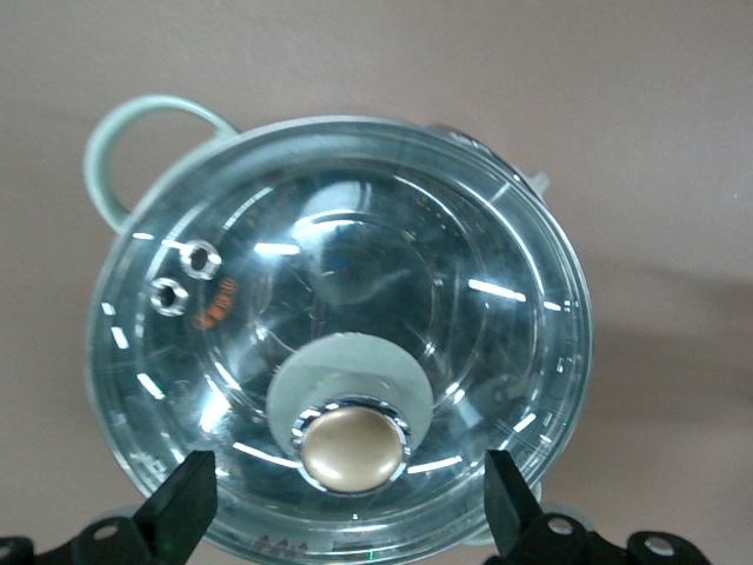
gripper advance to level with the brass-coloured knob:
0.7 cm.
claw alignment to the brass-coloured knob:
Left 0.1 cm; up 0.3 cm.
